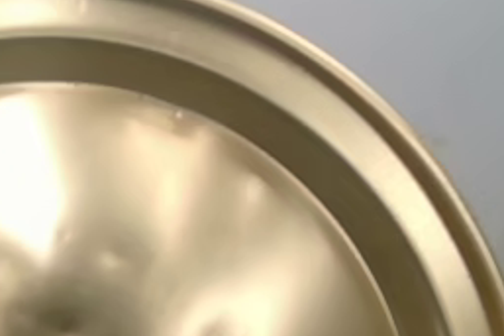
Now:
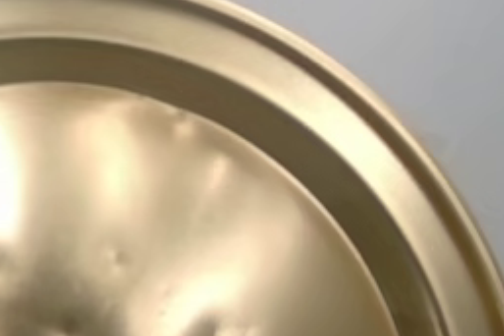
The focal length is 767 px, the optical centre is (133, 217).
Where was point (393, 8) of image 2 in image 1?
out of view
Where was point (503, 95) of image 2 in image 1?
[455, 79]
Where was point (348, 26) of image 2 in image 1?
out of view
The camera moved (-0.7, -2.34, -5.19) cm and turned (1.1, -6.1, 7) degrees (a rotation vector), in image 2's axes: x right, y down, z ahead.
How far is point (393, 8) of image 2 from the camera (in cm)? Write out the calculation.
In image 1: out of view, so can't triangulate
Depth by eye ~ 49.9 cm
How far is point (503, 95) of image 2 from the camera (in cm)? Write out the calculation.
In image 1: (455, 79)
Lens distortion: small
With the camera's turn undone = (455, 79) rotated by (-1.1, 6.1, -7) degrees = (534, 42)
Shift in y = 42 - 95 = -53 px
Pixels from centre = 42 - 217 = -175 px
Depth = (focal length * move down - pixels from centre * move ahead) / shift = (767 * (-2.34) - (-175) * (-5.19)) / (-53) = (-1794.78 - 908.25) / (-53) = -2703.03 / (-53) = 51.0 cm
